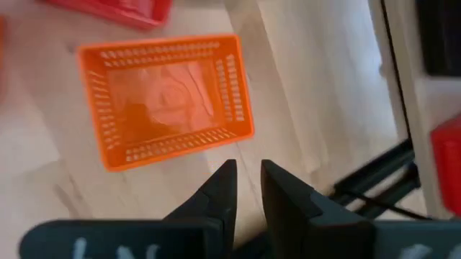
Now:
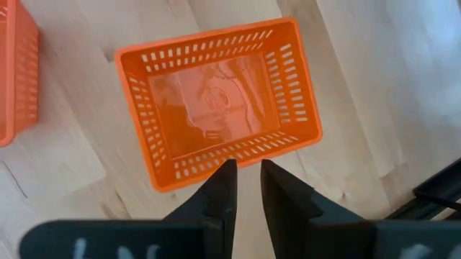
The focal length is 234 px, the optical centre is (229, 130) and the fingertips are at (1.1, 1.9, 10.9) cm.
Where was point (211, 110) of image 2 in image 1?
[164, 104]
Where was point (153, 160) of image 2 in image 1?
[105, 144]
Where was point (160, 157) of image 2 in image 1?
[113, 142]
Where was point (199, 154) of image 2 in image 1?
[151, 142]
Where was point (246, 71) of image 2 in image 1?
[198, 74]
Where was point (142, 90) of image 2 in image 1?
[101, 82]
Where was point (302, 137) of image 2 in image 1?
[239, 134]
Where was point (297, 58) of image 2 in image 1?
[238, 67]
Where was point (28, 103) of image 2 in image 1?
out of view
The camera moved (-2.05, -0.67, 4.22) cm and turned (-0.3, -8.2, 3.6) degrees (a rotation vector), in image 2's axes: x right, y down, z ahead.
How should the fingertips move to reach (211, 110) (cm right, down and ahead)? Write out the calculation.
Same point in image 1: (164, 104)
Lens distortion: small
With the camera's turn undone = (164, 104) rotated by (0.3, 8.2, -3.6) degrees = (197, 107)
Shift in x = 197 − 211 = -14 px
Pixels from centre = 197 − 229 = -32 px
Depth = (focal length × move right − pixels from centre × move ahead) ÷ shift = (234 × (-2.05) − (-32) × 4.22) ÷ (-14) = (-479.7 − (-135.04)) ÷ (-14) = -344.66 ÷ (-14) = 24.6 cm
Right of the camera = (x − centre x) × depth ÷ focal length = (211 − 229) × 24.6 ÷ 234 = -1.9 cm
Down from the camera = (y − centre y) × depth ÷ focal length = (110 − 130) × 24.6 ÷ 234 = -2.1 cm
Offset = (right, down, depth) − fingertips = (-1.9, -2.1, 24.6) − (1.1, 1.9, 10.9) = (-3.0, -4.0, 13.7) cm
Between the fingers? no
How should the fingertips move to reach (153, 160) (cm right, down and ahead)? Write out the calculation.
Same point in image 1: (105, 144)
Lens distortion: small, but the point shifts too little to triangulate reliably
Depth ≈ 17.8 cm
Right of the camera = (x − centre x) × depth ÷ focal length = (153 − 229) × 17.8 ÷ 234 = -5.8 cm
Down from the camera = (y − centre y) × depth ÷ focal length = (160 − 130) × 17.8 ÷ 234 = 2.3 cm
Offset = (right, down, depth) − fingertips = (-5.8, 2.3, 17.8) − (1.1, 1.9, 10.9) = (-6.9, 0.4, 6.9) cm
Between the fingers? no
